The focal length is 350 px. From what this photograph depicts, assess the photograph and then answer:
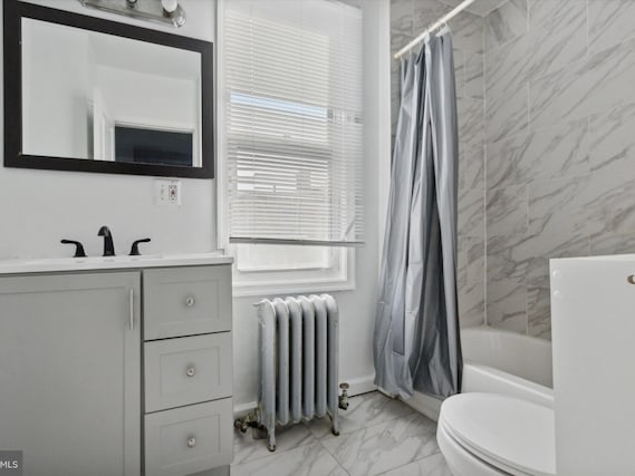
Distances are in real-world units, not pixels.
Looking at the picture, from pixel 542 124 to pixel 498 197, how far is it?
0.50m

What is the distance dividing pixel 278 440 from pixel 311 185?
1331mm

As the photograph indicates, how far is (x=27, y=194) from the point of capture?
4.72ft

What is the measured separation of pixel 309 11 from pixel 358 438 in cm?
232

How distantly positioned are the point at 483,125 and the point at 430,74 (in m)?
0.84

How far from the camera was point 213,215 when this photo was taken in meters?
1.79

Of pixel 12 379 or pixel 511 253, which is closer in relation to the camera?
pixel 12 379

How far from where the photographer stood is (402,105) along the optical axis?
2.07 metres

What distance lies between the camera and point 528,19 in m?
2.19

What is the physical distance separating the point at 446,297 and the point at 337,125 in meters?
1.15

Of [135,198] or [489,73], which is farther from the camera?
[489,73]

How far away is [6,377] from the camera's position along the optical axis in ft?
3.29

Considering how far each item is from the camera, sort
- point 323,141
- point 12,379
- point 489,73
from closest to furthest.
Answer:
point 12,379
point 323,141
point 489,73

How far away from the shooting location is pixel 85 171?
4.99 feet

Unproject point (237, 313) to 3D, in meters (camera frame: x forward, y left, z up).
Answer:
(1.83, 0.43, -0.40)

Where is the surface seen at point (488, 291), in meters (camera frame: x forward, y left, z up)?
(2.47, -1.18, -0.37)

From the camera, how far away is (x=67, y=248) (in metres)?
1.50

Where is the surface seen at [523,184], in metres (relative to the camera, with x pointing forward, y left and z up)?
(2.23, -1.28, 0.33)

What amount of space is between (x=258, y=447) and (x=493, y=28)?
9.52 ft

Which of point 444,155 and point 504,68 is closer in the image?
point 444,155

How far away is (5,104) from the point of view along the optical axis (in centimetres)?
139

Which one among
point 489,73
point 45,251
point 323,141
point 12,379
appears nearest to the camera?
point 12,379

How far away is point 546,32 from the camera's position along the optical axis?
6.88 ft
